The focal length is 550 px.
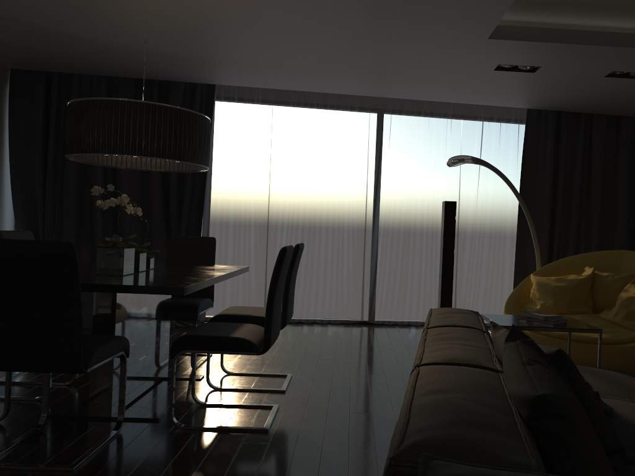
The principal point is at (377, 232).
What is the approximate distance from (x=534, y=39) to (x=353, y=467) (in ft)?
10.4

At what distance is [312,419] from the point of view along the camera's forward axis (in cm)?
304

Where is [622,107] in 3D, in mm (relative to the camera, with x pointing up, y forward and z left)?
(1321, 5759, -2585)

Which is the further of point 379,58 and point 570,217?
point 570,217

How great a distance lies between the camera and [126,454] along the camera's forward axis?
247cm

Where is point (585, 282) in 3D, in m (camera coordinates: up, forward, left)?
(-0.42, 4.59, -1.75)

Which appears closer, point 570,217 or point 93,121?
point 93,121

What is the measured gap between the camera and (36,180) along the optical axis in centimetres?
568

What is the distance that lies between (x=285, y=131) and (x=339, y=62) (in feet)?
5.52

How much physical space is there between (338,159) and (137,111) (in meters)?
3.37

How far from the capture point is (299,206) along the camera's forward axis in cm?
618

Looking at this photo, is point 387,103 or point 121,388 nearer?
point 121,388

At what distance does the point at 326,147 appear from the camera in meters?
6.19

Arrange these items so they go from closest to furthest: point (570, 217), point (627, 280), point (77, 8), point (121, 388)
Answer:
point (121, 388) → point (77, 8) → point (627, 280) → point (570, 217)

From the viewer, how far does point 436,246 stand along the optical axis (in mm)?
6395

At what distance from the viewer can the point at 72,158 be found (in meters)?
3.25

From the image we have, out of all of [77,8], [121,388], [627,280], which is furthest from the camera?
[627,280]

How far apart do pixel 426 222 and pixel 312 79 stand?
215cm

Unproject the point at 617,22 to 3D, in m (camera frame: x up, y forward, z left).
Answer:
(1.55, 4.02, -1.77)

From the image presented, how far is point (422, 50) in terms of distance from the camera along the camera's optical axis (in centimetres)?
427

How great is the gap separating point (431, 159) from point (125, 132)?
399 cm

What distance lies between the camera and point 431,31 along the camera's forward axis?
3869 mm

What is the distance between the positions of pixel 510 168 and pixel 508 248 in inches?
37.5
